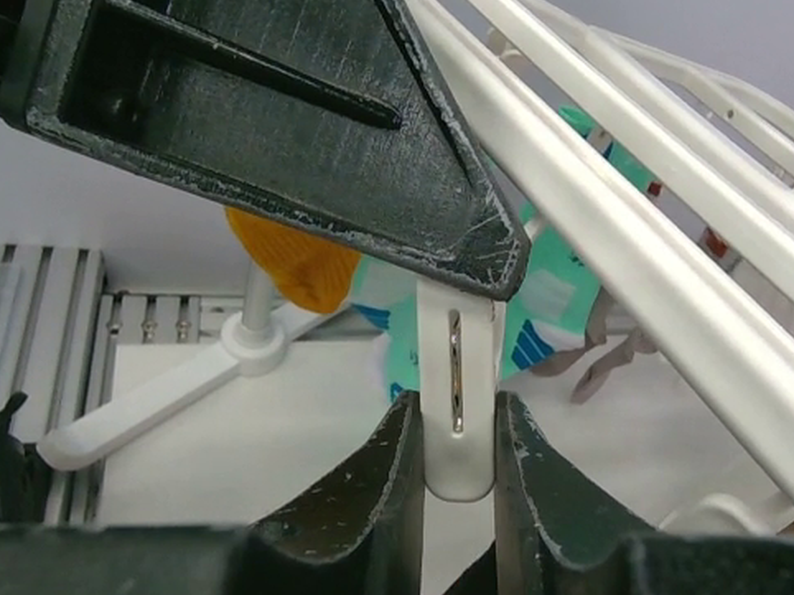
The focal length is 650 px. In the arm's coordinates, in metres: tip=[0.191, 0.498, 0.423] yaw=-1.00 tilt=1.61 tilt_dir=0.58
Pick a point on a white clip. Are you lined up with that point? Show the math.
White clip: pixel (458, 470)
Spot straight below the gripper: (463, 406)
Offset right in the image ≈ -0.003 m
Offset up in the image ≈ -0.022 m
Image right, in the arm's axes = (cos(yaw), sin(yaw)) = (cos(-1.00), sin(-1.00)) = (0.540, -0.841)
Image up, in the arm's axes = (-sin(yaw), cos(yaw)) = (0.841, 0.540)
Move = offset right · image right + offset up · image up = -0.003 · (0.540, -0.841) + (-0.022) · (0.841, 0.540) = (-0.020, -0.009) m
Goal = tip + move = (0.191, 0.498) + (-0.020, -0.009) = (0.171, 0.489) m
Length of the move = √((-0.020)² + (-0.009)²) = 0.022 m
Lined up (within 0.02 m)? 0.022 ≥ 0.02, so no
